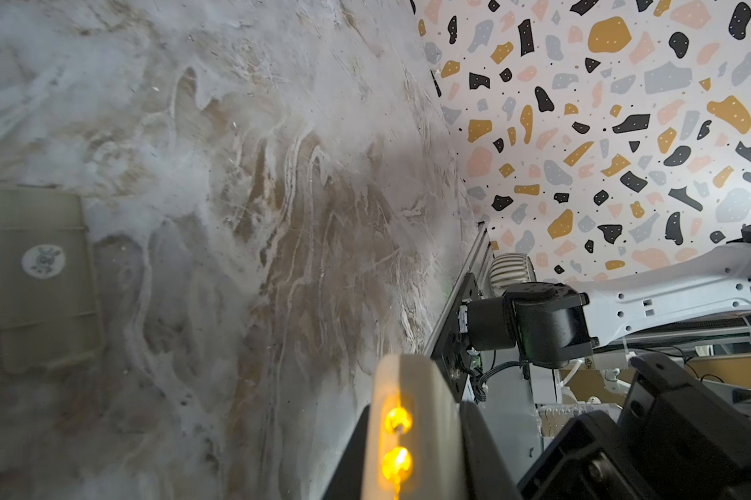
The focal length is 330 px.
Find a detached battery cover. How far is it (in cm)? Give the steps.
Pixel: (34, 220)
Edge pixels: (32, 187), (55, 367)
Size in the image = sqrt((55 - 32)^2 + (367 - 187)^2) = 181 px
Physical size: about 5.7 cm
Depth = focal length * physical size / size in the image = 330 * 5.7 / 181 = 10.4 cm
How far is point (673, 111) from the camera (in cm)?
58.3
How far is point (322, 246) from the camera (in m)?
0.241
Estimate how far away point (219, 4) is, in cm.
20.4
